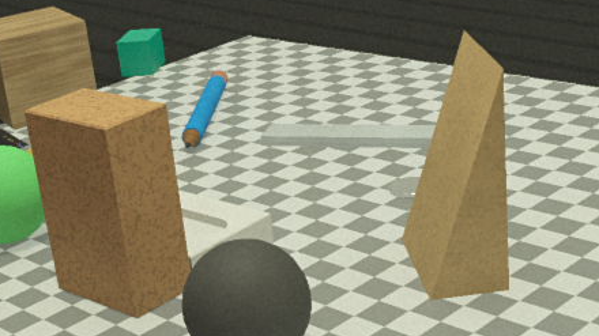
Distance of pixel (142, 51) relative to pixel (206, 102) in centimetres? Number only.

11

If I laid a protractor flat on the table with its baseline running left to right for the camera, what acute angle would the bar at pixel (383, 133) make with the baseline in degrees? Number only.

17

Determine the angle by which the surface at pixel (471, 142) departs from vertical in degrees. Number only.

19

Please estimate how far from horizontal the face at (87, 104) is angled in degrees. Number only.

0

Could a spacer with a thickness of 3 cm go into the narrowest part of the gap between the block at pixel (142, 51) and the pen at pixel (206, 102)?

yes

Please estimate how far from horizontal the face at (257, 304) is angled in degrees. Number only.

64

